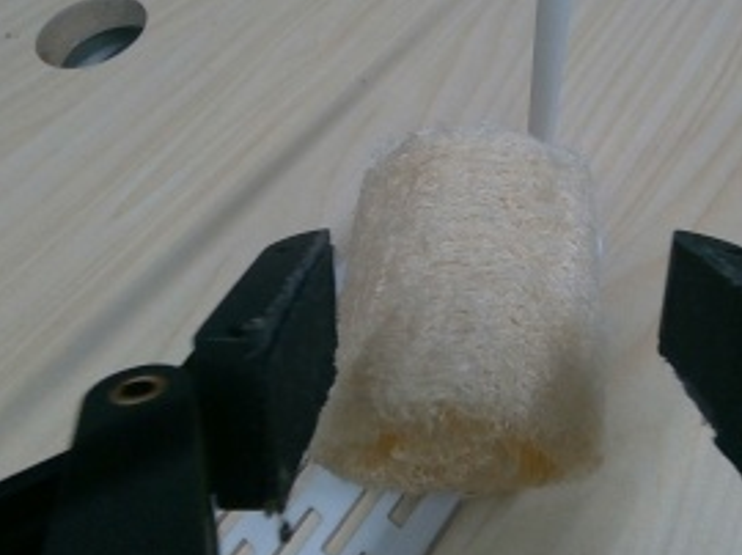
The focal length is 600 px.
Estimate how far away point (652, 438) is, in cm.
16.5
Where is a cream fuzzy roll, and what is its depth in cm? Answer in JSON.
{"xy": [463, 410], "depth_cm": 11.1}
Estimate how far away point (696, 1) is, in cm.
25.5
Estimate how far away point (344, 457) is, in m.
0.116
